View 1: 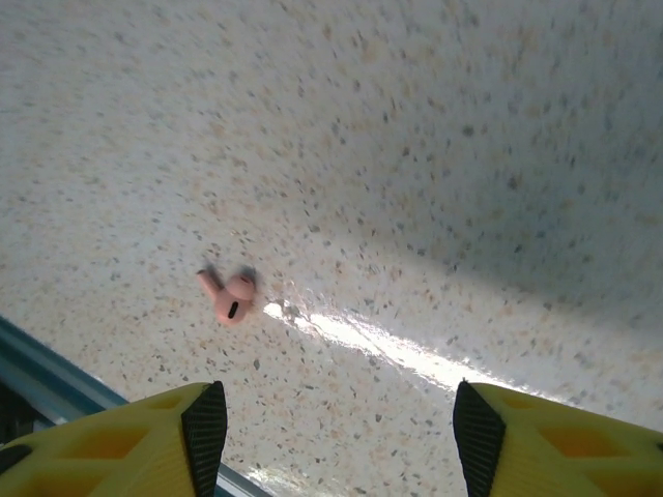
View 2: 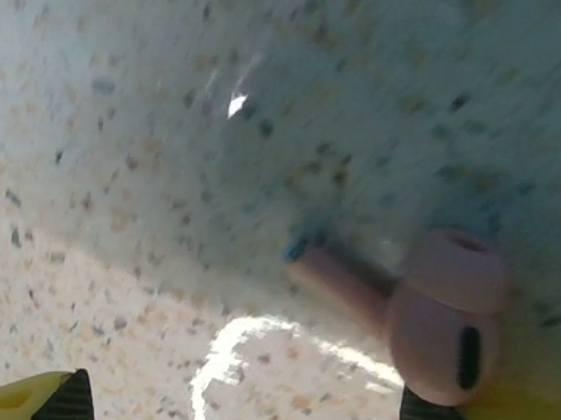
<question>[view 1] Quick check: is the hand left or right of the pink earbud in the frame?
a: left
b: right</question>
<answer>b</answer>
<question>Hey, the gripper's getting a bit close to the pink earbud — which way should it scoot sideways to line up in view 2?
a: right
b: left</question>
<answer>a</answer>
